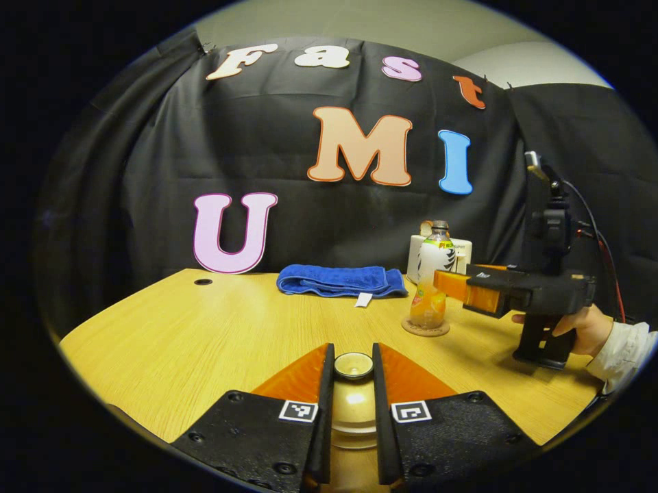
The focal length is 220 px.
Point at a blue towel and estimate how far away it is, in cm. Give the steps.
Location: (330, 281)
Opposite edges: (277, 279), (403, 283)
Size in pixels = sqrt((403 - 277)^2 + (283 - 279)^2) = 126 px
True size: about 35.4 cm
Depth = focal length * true size / size in pixels = 220 * 35.4 / 126 = 61.8 cm
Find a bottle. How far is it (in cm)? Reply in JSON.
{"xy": [436, 257], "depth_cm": 33.0}
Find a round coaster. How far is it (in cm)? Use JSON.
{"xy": [430, 333], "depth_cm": 32.7}
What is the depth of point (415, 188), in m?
0.77
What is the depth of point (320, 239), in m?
0.73
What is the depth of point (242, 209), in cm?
67.0
